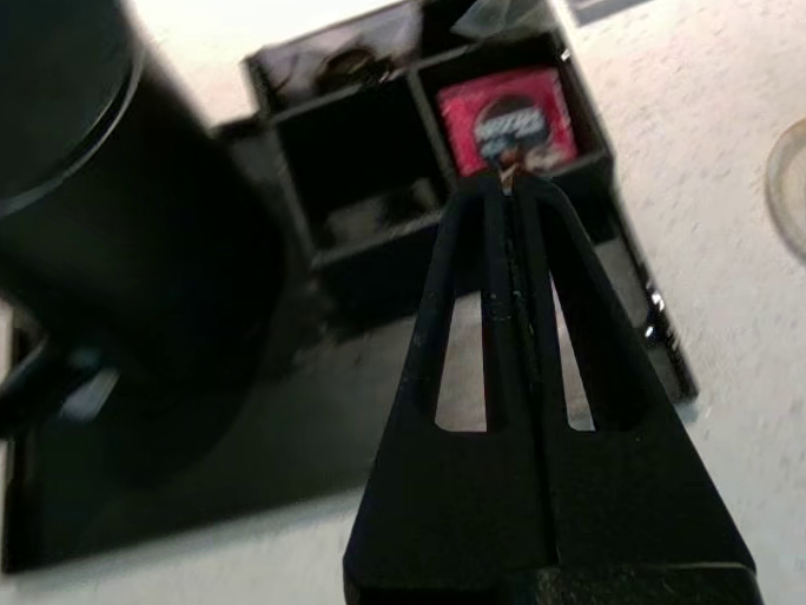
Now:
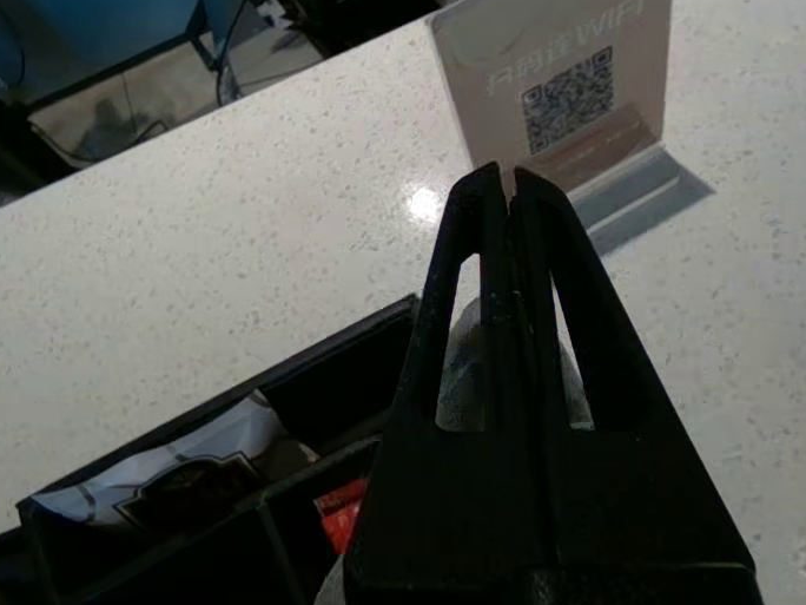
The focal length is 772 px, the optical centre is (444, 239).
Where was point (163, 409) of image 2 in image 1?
hidden
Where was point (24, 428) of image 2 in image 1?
[193, 81]
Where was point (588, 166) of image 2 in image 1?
out of view
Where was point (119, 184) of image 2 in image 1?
out of view
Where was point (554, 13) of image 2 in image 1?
out of view
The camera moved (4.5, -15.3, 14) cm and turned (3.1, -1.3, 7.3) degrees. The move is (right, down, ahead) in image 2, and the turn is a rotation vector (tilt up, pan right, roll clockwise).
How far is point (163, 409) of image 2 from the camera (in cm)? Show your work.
In image 1: hidden, so can't triangulate
Depth by eye ~ 38.1 cm
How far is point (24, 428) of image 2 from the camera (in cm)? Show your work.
In image 1: (193, 81)
Lens distortion: small
Without the rotation = (193, 81) rotated by (-3.1, 1.3, -7.3) degrees = (199, 156)
Disparity in y = 156 - 428 = -272 px
Pixels from centre = 156 - 239 = -83 px
Depth = (focal length * move down - pixels from centre * move ahead) / disparity = (772 * (-15.3) - (-83) * 14) / (-272) = (-11811.6 - (-1162)) / (-272) = -10649.6 / (-272) = 39.2 cm
